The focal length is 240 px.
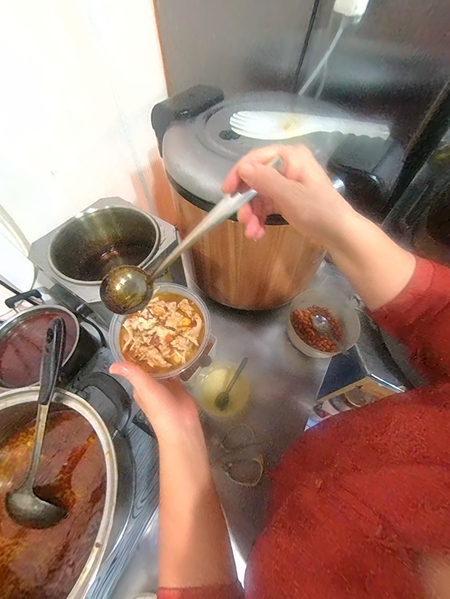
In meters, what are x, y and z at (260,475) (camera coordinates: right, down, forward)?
(0.069, 0.338, 0.461)

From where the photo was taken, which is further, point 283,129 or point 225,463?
point 225,463

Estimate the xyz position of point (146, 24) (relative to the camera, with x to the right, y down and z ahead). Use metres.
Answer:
(-0.183, -0.642, 0.560)

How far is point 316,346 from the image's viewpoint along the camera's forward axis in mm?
577

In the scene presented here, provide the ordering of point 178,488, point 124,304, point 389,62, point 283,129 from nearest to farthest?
point 178,488, point 124,304, point 283,129, point 389,62

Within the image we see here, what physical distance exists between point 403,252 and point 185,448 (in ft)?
1.141

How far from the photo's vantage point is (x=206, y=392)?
0.522m

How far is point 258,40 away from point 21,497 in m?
1.037

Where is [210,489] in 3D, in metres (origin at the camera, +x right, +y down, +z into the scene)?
(-0.017, 0.223, 0.282)

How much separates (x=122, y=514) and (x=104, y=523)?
0.392ft

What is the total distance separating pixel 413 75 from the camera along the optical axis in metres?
0.567

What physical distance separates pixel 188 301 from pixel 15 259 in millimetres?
412

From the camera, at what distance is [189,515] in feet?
0.838

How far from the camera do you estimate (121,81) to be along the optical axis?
1.938ft

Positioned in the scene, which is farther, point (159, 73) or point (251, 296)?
point (159, 73)

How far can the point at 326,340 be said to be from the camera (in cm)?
58.7

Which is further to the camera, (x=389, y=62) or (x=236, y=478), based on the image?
(x=389, y=62)

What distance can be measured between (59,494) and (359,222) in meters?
0.548

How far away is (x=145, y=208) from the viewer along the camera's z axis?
2.563 ft

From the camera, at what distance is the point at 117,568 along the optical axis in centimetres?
35.6

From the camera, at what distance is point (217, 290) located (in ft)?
1.835

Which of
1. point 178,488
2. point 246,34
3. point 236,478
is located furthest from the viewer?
point 246,34

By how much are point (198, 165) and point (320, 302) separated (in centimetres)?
43.4
